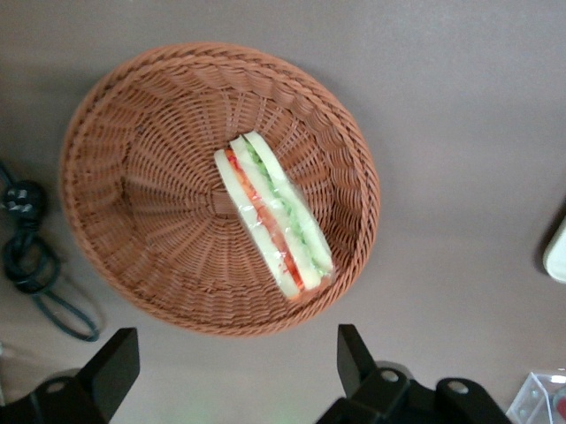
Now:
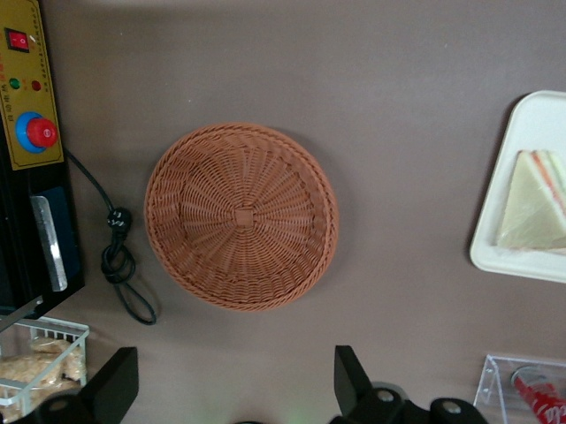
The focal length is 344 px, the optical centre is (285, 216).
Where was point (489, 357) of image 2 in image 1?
[532, 375]
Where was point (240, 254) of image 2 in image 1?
[221, 255]
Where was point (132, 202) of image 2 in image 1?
[43, 173]
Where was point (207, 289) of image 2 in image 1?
[171, 305]
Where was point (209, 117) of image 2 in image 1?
[166, 33]
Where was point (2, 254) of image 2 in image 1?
out of view
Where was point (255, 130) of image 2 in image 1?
[251, 60]
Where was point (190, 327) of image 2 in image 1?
[149, 342]
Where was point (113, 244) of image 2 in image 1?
[19, 236]
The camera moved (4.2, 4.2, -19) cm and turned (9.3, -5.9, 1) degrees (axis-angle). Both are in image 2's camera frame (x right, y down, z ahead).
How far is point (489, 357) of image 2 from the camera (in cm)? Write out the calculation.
Match in image 1: (532, 375)
Lens distortion: small
With the camera's turn undone = (532, 375) rotated by (-9.3, 5.9, -1) degrees = (624, 463)
Shift in x = 624 - 489 = 135 px
Pixels from centre = 624 - 285 = 339 px
Depth = (focal length * move right - pixels from centre * move ahead) / shift = (344 * 4.2 - 339 * (-19)) / 135 = (1444.8 - (-6441)) / 135 = 7885.8 / 135 = 58.4 cm
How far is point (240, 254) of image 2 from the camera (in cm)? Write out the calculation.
Match in image 1: (221, 255)
Lens distortion: small
With the camera's turn undone = (221, 255) rotated by (-9.3, 5.9, -1) degrees = (257, 313)
Shift in y = 313 - 254 = 59 px
Pixels from centre = 313 - 216 = 97 px
Depth = (focal length * move down - pixels from centre * move ahead) / shift = (344 * 4.2 - 97 * (-19)) / 59 = (1444.8 - (-1843)) / 59 = 3287.8 / 59 = 55.7 cm
